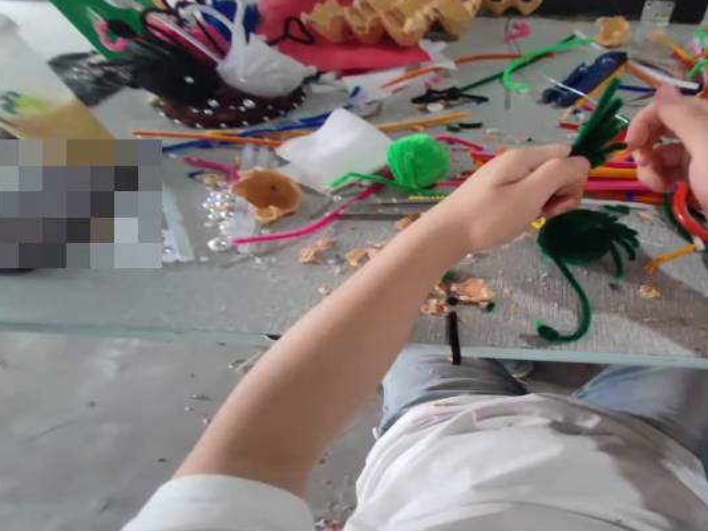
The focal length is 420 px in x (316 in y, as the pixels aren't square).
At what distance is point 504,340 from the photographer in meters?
0.283

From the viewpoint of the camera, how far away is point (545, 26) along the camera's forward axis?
2.352 ft

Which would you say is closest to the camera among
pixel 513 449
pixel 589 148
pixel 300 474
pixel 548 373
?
pixel 589 148

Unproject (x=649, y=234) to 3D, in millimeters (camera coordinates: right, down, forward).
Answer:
(252, -44, 321)

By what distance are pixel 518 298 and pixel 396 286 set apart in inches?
4.10

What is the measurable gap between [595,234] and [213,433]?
297mm

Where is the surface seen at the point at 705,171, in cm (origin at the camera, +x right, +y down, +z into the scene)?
(19.2, -7.7, 19.9)

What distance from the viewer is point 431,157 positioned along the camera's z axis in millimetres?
415

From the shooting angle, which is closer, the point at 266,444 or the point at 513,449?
the point at 266,444

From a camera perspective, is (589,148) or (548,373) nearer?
(589,148)

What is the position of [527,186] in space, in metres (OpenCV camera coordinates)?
(0.096, -0.063, 0.238)

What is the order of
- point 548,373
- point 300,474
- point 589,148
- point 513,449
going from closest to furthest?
point 589,148 < point 300,474 < point 513,449 < point 548,373

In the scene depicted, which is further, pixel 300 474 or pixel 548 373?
pixel 548 373

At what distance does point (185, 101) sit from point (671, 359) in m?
0.654

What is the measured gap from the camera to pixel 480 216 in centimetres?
25.1

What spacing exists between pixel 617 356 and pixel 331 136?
418mm

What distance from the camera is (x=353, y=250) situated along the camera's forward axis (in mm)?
400

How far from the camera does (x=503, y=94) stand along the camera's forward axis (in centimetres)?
56.4

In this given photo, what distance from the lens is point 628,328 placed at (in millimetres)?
258

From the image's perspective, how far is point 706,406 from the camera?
1.298ft

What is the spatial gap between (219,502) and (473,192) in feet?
0.832

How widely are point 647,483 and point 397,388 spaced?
356mm

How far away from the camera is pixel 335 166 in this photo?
1.571ft
